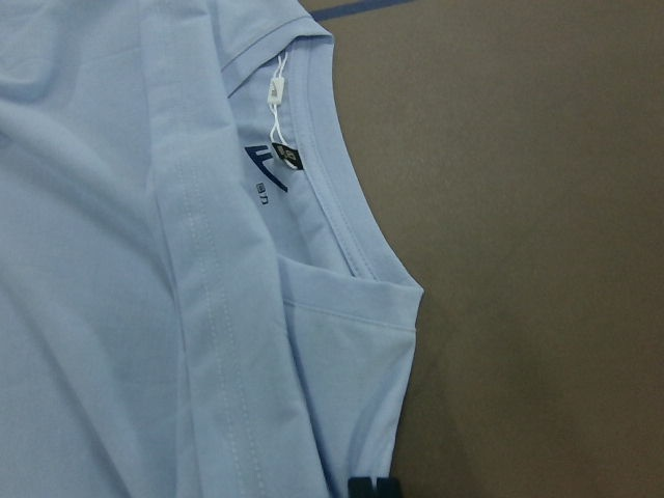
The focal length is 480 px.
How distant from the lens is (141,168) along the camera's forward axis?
0.256 m

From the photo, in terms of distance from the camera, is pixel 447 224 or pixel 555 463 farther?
pixel 447 224

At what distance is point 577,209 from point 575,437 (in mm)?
102

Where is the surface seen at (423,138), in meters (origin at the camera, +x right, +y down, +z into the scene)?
(0.047, -0.056, 0.249)

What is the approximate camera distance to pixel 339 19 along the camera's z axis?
29.3cm

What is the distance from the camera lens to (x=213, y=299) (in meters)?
0.205

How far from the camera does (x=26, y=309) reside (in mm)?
226

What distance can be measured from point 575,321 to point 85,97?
0.289m

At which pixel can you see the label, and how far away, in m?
(287, 157), 0.250 m

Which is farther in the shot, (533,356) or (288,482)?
(533,356)

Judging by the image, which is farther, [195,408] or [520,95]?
[520,95]

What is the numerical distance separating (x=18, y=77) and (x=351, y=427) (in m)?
0.289

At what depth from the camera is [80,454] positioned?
19.9 cm

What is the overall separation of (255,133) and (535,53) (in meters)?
0.162

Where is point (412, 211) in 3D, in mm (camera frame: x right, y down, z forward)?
(38, -17, 230)

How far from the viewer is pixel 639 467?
0.575 feet

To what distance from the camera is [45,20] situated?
0.318 m

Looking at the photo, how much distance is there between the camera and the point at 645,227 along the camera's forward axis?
0.709ft
